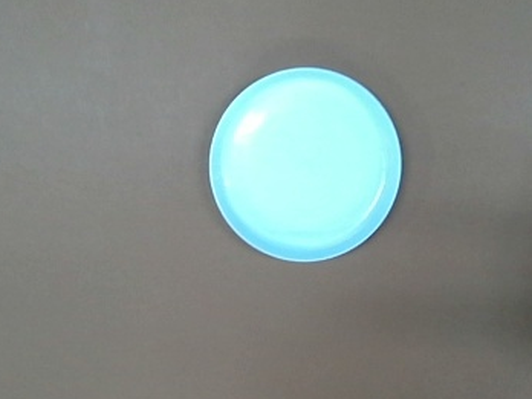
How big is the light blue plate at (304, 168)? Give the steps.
Real span ≈ 18.5 cm
Edge pixels: (305, 68), (305, 260)
Apparent span = 260 − 68 = 192 px
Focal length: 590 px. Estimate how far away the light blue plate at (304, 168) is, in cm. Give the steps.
Distance from the camera = focal length × real span / apparent span = 590 × 18.5 / 192 = 56.8 cm
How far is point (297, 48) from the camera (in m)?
0.571
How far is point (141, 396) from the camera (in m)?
0.647
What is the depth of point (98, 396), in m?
0.649
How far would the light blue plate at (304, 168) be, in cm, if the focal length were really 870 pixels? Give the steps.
Distance from the camera = focal length × real span / apparent span = 870 × 18.5 / 192 = 83.8 cm
